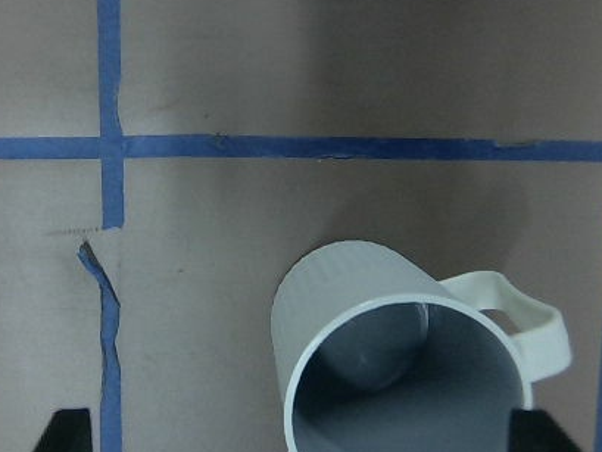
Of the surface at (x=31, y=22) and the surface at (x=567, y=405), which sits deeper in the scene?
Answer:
the surface at (x=567, y=405)
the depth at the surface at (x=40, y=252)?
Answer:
30.2cm
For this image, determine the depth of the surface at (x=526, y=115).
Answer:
32.1cm
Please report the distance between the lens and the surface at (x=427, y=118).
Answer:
31.5cm
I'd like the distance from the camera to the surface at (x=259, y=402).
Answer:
33.0cm
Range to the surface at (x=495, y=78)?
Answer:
31.5cm
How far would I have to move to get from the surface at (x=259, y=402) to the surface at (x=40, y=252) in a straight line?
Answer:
12.4cm
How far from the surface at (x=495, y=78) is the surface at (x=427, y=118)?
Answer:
3.5cm
